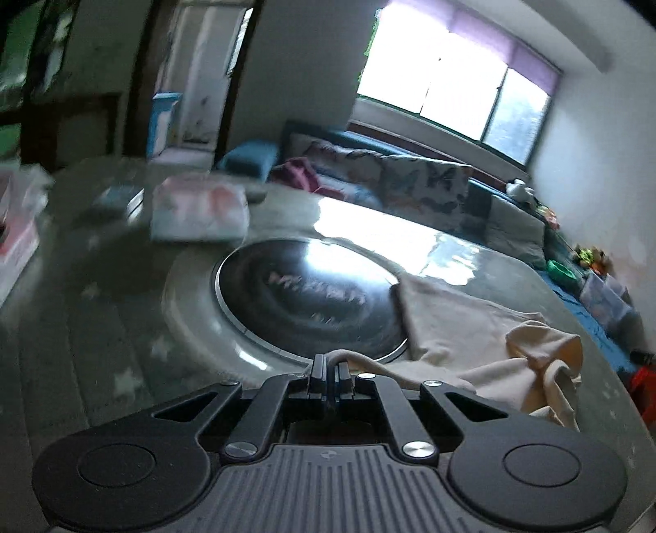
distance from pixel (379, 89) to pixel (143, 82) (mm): 1979
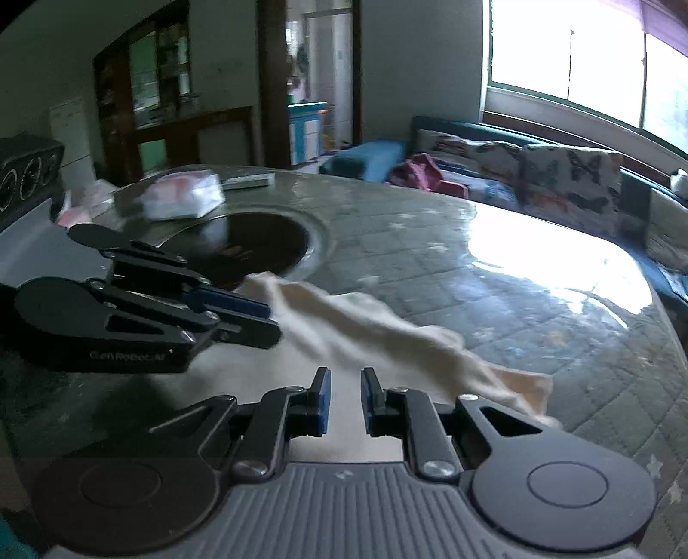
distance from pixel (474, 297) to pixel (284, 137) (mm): 2567
